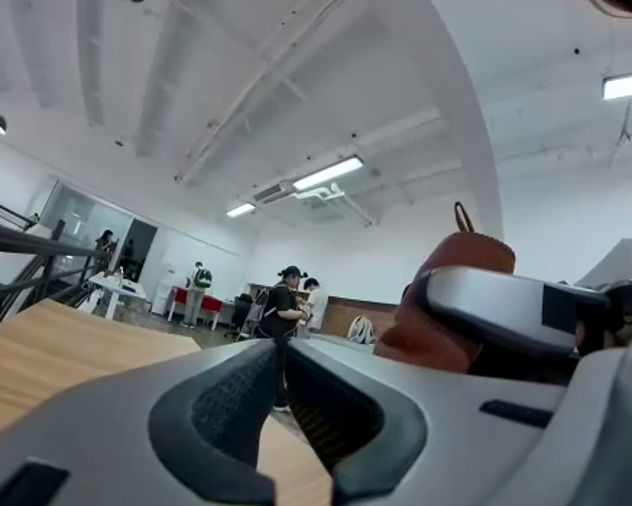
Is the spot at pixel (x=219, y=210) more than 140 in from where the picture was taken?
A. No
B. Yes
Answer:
B. Yes
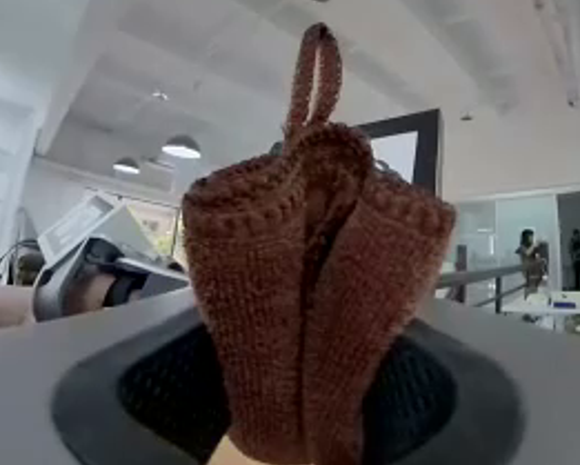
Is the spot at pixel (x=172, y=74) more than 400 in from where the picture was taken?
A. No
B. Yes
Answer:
A. No
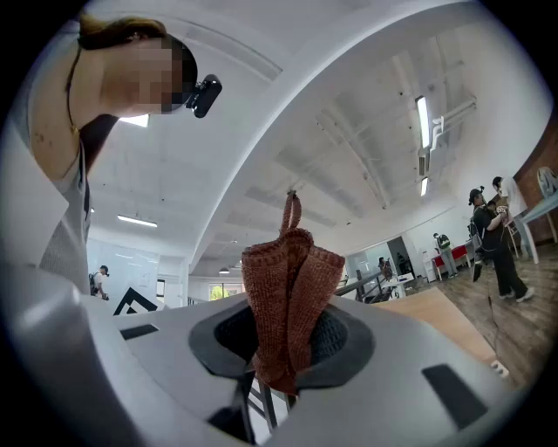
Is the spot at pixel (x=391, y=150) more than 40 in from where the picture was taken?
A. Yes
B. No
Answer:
A. Yes
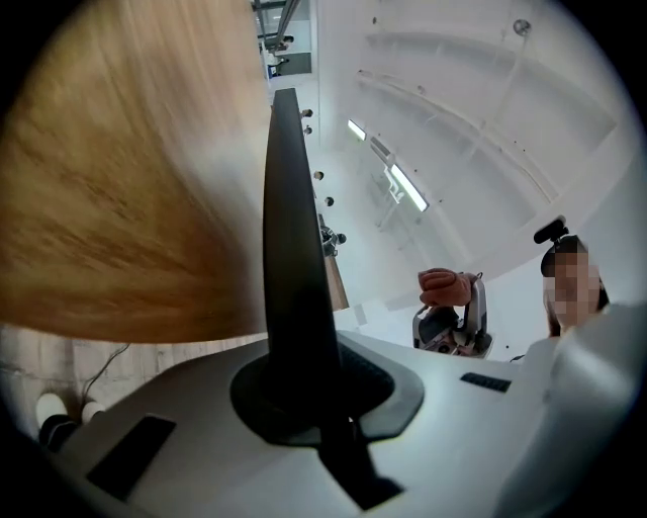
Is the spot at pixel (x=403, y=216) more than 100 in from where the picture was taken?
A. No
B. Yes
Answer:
B. Yes
